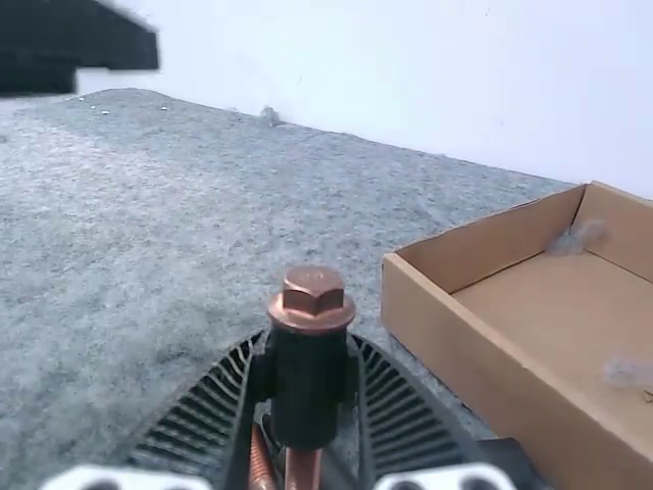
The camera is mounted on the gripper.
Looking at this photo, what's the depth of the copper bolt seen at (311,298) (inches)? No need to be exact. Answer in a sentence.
The copper bolt seen at (311,298) has a depth from the camera of 4 in.
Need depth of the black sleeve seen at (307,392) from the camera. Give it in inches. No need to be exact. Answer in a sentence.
From the lens, the black sleeve seen at (307,392) is about 4 in away.
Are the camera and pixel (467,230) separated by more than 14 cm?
yes
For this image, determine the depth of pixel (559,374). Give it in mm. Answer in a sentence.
The range from the camera to pixel (559,374) is 198 mm.
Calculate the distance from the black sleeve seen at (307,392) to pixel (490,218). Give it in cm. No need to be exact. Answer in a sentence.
The distance from the black sleeve seen at (307,392) to pixel (490,218) is 16 cm.
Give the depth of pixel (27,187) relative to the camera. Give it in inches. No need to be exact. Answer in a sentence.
The estimated depth of pixel (27,187) from the camera is 14 in.
